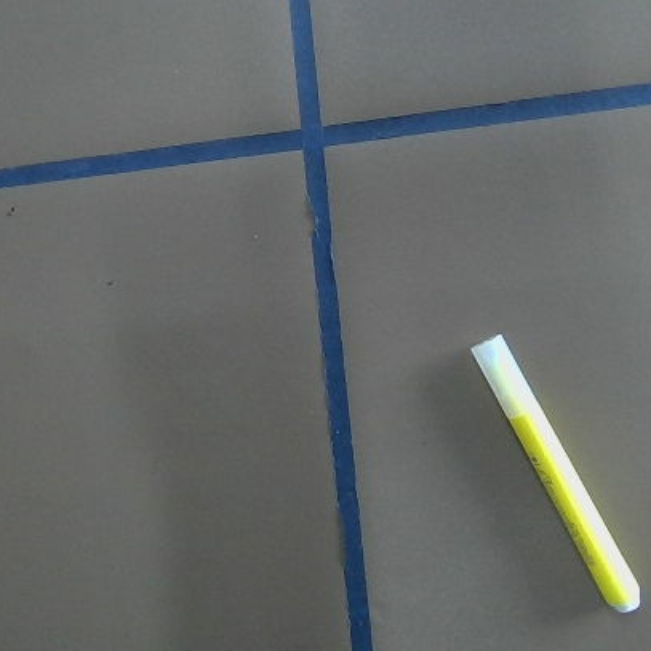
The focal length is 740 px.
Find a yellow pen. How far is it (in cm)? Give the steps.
Location: (554, 472)
Opposite edges: (486, 341), (631, 612)
Size in the image = sqrt((631 - 486)^2 + (612 - 341)^2) = 307 px
True size ≈ 13.7 cm
Depth = focal length * true size / size in the image = 740 * 13.7 / 307 = 33.0 cm
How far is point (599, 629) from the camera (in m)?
0.338
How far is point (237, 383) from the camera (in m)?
0.364
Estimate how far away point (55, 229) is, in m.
0.379
